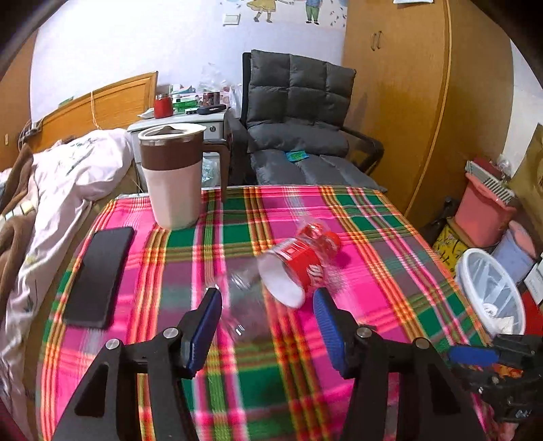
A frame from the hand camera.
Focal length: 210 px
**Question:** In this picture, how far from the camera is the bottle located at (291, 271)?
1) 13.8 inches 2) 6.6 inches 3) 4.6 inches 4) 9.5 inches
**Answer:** 2

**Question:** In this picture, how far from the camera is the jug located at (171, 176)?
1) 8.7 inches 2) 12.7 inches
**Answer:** 1

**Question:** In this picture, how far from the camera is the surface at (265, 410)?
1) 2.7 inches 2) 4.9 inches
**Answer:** 2

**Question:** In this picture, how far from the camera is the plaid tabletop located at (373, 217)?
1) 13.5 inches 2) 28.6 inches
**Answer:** 1

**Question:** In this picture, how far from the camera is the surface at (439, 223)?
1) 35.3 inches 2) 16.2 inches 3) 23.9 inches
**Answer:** 3

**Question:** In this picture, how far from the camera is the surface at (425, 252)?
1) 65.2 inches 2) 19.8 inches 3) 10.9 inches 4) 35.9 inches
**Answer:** 3

